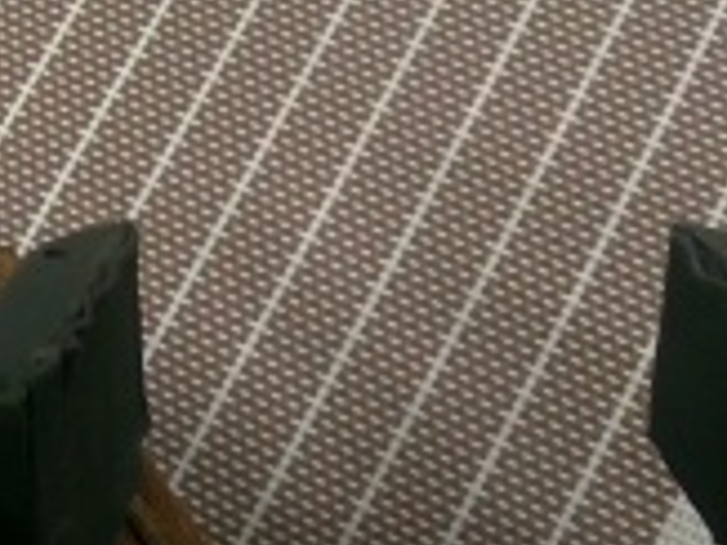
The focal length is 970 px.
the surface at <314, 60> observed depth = 14.9cm.
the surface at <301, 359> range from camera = 14.3cm.
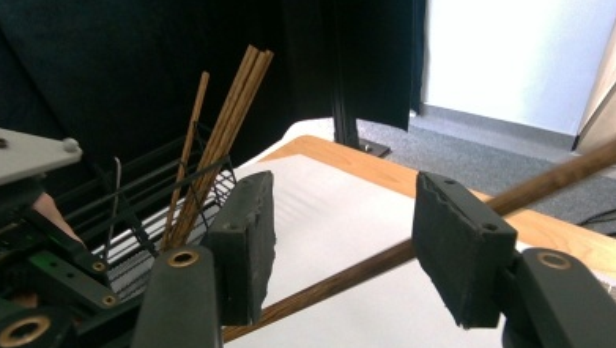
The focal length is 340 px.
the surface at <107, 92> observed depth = 101.6cm.
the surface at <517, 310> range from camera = 6.5cm.
